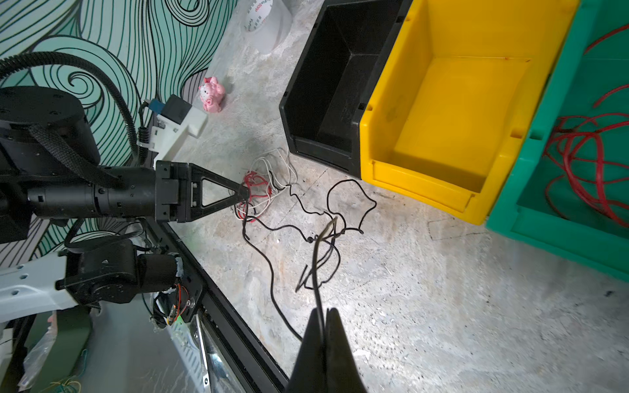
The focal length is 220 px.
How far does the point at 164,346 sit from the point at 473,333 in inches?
19.39

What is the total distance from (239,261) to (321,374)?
0.334 m

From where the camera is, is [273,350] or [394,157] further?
[273,350]

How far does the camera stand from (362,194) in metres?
0.279

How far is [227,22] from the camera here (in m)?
0.626

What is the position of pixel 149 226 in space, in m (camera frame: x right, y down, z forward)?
(-0.417, 0.075, 0.530)

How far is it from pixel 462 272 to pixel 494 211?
70mm

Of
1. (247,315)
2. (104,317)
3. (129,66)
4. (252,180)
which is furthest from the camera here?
(104,317)

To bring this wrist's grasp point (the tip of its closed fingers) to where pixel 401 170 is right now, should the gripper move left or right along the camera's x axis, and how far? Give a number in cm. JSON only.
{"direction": "right", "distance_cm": 7.6}

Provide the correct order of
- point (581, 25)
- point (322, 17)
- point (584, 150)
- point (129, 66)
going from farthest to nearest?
point (129, 66)
point (322, 17)
point (584, 150)
point (581, 25)

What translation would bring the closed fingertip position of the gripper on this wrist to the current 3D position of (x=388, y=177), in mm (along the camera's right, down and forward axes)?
(67, -66, 131)

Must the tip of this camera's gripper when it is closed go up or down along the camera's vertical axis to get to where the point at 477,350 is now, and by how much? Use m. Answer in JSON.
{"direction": "down", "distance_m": 0.078}

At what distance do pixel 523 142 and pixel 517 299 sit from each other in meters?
0.127

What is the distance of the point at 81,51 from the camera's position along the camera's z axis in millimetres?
452

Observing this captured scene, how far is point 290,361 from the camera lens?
0.277 m

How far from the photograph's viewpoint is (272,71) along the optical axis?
43.2 centimetres

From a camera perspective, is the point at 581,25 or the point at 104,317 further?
the point at 104,317

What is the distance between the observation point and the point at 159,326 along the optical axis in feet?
1.389

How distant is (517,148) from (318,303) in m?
0.186

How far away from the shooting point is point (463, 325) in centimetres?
20.1

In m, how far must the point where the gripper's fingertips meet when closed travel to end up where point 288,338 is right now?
0.233

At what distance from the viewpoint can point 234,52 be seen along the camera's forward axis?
1.718ft

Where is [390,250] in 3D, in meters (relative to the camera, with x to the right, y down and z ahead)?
(0.074, 0.059, 0.247)

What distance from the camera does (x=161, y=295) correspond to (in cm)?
44.0

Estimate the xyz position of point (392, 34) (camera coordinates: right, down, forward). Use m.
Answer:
(0.067, -0.145, 0.216)

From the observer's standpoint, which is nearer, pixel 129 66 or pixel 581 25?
pixel 581 25

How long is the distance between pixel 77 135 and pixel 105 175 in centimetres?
4.3
